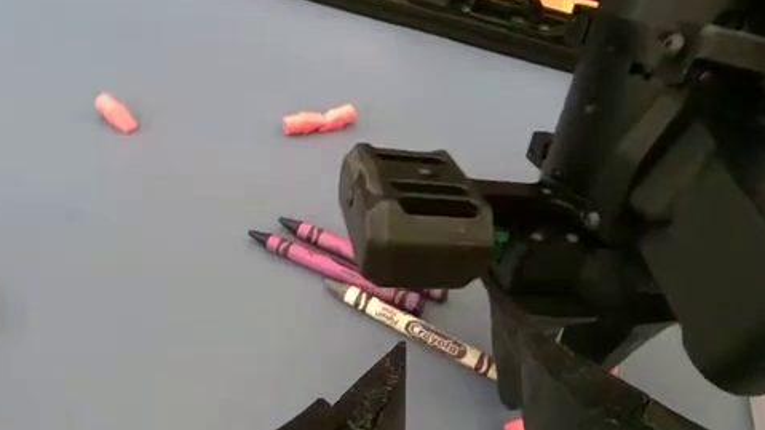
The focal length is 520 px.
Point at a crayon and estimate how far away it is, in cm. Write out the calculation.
Location: (299, 254)
Edge pixels: (250, 234), (424, 307)
Apparent span = √((424 - 250)² + (307 - 234)²) = 189 px
True span ≈ 9.1 cm
Depth = focal length · true span / apparent span = 520 · 9.1 / 189 = 25.0 cm
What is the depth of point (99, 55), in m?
0.331
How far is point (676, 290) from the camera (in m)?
0.126
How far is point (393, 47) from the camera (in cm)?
39.8
